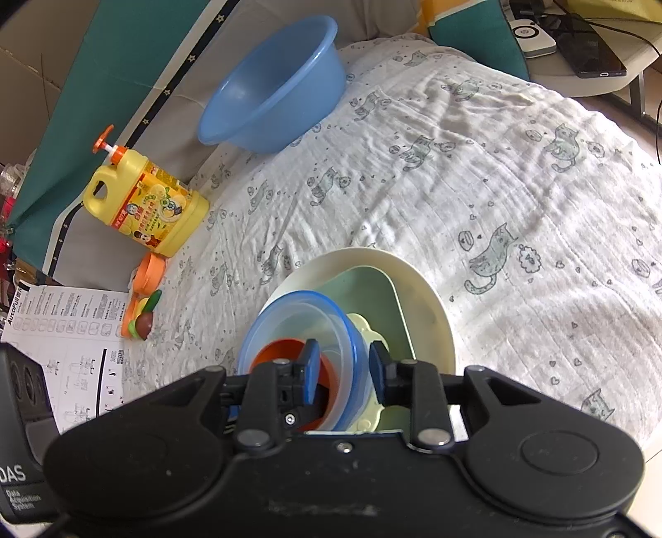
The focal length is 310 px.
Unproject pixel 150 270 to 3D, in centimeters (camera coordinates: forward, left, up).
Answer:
(52.4, 37.7, 0.8)

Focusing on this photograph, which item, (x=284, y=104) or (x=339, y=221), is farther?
(x=284, y=104)

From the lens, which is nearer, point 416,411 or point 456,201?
point 416,411

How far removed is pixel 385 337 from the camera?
197mm

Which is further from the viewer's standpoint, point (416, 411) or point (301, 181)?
point (301, 181)

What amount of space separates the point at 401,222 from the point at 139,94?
569 millimetres

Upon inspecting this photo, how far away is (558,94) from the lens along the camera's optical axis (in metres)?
0.197

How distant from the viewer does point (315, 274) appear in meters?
0.253

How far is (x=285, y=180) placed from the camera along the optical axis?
38.7 cm

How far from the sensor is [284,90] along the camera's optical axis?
0.306m

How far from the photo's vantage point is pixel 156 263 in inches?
21.22

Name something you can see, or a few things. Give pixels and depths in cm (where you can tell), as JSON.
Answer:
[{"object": "yellow detergent jug", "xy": [145, 207], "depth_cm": 45.0}, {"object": "printed sheet", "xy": [62, 331]}, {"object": "large blue basin", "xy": [273, 83], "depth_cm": 49.2}]

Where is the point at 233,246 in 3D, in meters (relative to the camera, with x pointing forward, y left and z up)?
(0.402, 0.148, 0.038)

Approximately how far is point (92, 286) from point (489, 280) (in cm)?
102.7

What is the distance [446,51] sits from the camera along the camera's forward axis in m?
0.324

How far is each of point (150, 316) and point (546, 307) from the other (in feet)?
1.968

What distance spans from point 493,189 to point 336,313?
149 mm

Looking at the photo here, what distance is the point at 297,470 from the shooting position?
4.8 centimetres
